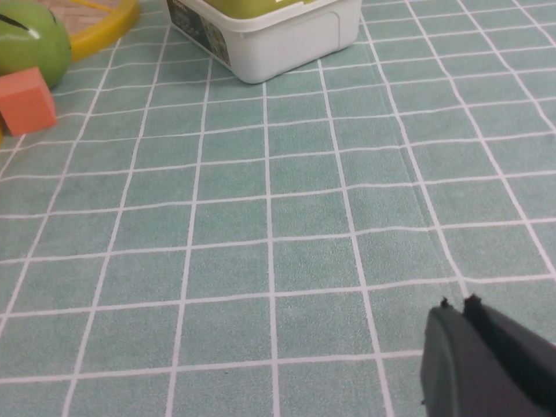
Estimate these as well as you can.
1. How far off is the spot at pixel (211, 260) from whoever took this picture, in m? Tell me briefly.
Roughly 0.302 metres.
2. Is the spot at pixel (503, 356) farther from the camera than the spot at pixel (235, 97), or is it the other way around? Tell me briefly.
That's the spot at pixel (235, 97).
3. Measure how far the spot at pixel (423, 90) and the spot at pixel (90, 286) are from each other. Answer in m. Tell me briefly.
Around 0.288 metres, point to point.
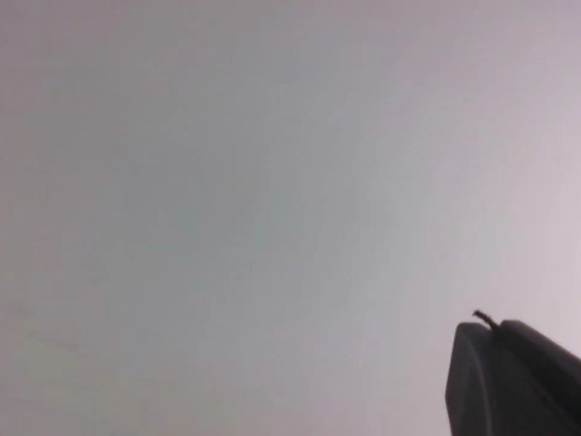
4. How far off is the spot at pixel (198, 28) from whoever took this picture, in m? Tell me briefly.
Roughly 0.344 metres.
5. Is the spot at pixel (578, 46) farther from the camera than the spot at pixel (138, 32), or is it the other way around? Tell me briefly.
That's the spot at pixel (578, 46).
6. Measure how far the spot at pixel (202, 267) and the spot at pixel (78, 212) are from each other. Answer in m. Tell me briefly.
Around 0.084 metres, point to point.
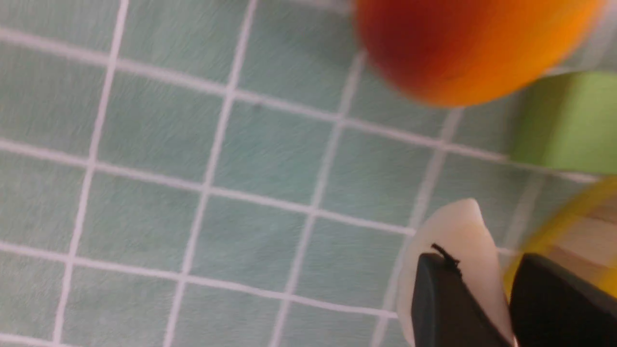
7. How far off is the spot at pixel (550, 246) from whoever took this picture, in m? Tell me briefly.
Roughly 0.200 metres.
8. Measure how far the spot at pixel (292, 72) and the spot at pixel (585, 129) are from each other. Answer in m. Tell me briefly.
Around 0.119 metres, point to point.
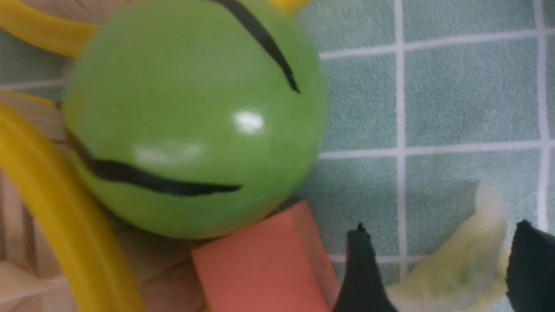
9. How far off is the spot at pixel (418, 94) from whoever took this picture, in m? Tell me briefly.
Roughly 0.152 metres.
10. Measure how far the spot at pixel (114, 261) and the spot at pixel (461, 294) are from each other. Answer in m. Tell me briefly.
Around 0.119 metres, point to point.
